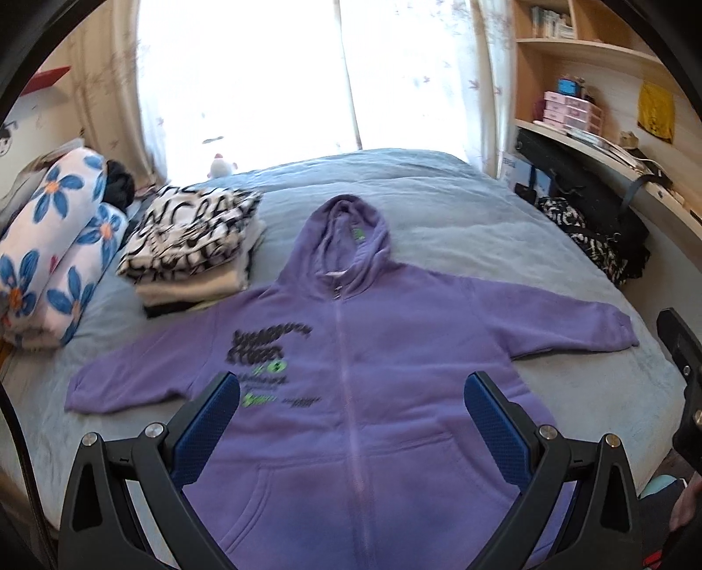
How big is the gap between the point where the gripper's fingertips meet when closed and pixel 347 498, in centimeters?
20.3

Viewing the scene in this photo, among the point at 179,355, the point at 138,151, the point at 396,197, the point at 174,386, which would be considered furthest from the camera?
the point at 138,151

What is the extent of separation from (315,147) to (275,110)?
0.282 meters

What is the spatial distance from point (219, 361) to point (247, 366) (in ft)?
0.170

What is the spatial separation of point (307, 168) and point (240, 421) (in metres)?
1.015

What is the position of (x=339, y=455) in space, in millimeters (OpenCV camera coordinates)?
(-11, 180, 270)

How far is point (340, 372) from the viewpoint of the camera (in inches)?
14.55

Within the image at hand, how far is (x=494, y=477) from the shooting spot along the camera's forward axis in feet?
0.734

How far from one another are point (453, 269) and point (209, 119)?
4.406 ft

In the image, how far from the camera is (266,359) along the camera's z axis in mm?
394

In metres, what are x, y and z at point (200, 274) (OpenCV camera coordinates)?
(-0.295, -0.046, 0.479)

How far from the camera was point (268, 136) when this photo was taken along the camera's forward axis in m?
1.131

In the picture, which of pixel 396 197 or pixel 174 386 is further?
pixel 396 197

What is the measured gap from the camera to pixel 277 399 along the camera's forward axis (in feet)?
1.101

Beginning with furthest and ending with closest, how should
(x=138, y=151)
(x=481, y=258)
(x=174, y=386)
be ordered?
(x=138, y=151)
(x=481, y=258)
(x=174, y=386)

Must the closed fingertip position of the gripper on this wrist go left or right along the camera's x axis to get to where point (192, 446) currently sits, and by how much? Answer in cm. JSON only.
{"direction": "left", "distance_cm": 4.9}

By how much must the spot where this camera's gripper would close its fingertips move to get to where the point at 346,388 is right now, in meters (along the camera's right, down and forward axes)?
(-0.003, 0.087, 0.219)

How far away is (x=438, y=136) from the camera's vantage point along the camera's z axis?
3.710 feet

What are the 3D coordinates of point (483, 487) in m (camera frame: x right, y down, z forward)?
(0.150, 0.212, 0.218)

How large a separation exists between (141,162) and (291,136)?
31.59 inches

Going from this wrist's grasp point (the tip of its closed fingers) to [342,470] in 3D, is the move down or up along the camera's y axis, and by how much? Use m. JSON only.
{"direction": "down", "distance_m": 0.156}

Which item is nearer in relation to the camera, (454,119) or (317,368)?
(317,368)

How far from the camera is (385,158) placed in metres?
1.040

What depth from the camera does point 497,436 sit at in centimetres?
7.7

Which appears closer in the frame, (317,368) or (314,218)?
(317,368)

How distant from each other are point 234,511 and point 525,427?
30.9 cm

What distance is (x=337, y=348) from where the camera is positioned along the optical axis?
404 millimetres
